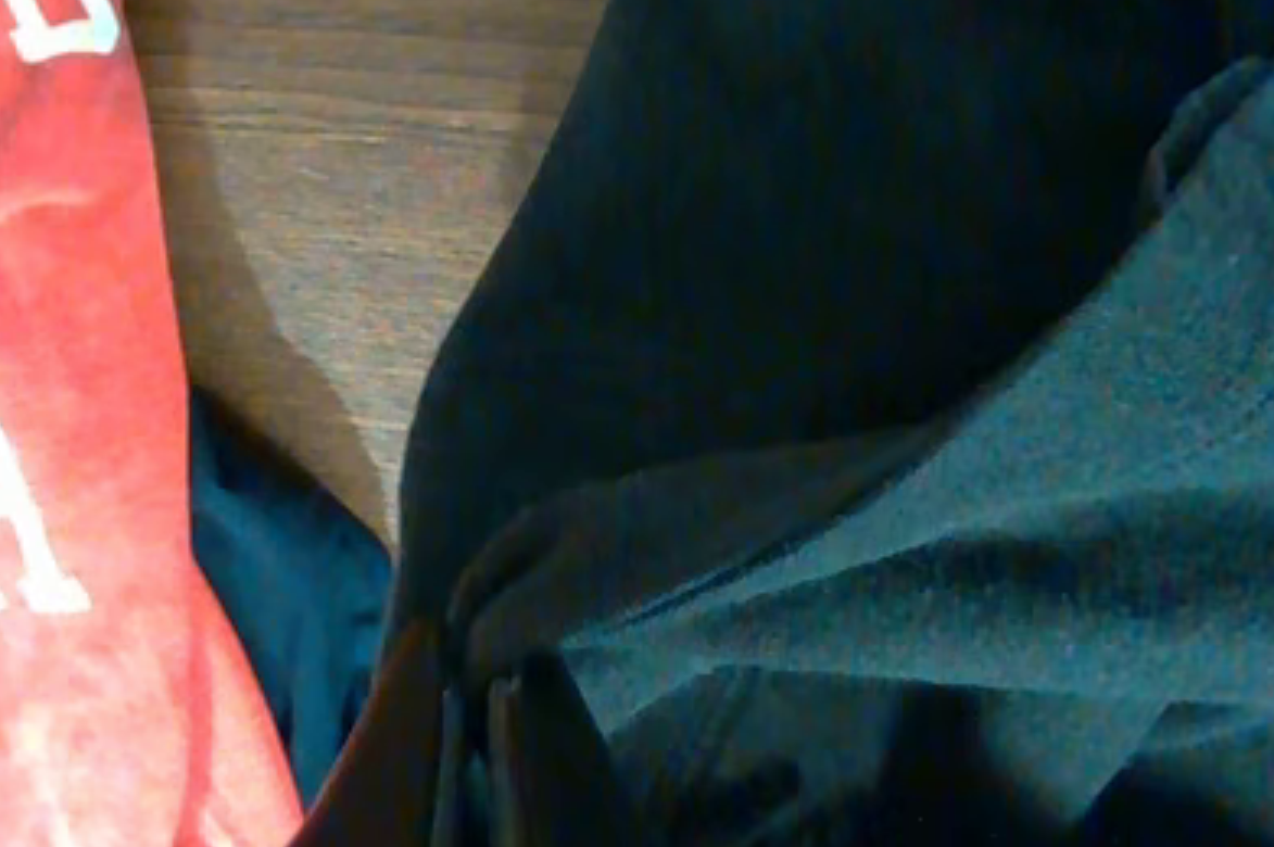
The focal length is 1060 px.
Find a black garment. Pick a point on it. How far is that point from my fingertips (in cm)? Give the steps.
Where the fingertips would meet: pixel (478, 670), depth ≈ 9.5 cm
Black garment: pixel (294, 558), depth ≈ 20.3 cm
Forward = object depth - fingertip depth = 20.3 - 9.5 = 10.8 cm
Right of the fingertips ≈ -3.6 cm
Down from the fingertips ≈ 1.7 cm
Distance = √(forward² + right² + down²) = √(10.8² + (-3.6)² + 1.7²) = 11.5 cm
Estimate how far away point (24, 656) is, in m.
0.21
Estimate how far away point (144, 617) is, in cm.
20.1
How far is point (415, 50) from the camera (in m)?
0.18
